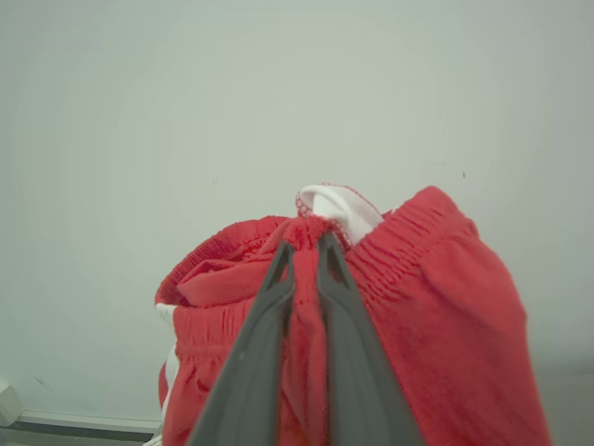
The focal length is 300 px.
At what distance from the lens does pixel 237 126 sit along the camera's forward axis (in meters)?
0.431

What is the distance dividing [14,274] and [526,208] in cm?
89.4

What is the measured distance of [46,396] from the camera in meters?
0.654

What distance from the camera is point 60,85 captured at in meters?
0.440

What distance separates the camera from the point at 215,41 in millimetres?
403

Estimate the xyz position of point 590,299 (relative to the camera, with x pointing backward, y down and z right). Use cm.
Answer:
(-45.1, 12.3, 47.6)

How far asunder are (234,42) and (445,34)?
26.9cm

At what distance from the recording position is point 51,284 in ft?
1.803

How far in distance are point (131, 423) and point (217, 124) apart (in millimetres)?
686

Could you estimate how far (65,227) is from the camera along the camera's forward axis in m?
0.509

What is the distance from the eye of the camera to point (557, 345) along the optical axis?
1.576ft

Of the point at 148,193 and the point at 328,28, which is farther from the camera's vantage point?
the point at 148,193

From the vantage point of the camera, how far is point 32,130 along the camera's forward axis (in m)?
0.465

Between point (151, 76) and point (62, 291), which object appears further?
point (62, 291)

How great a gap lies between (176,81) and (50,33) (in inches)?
7.84

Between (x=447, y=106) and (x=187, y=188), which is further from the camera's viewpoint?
(x=187, y=188)

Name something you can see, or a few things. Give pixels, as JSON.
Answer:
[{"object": "garment", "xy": [450, 321]}]

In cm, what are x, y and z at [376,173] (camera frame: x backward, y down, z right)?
(-42.9, -7.0, 11.4)
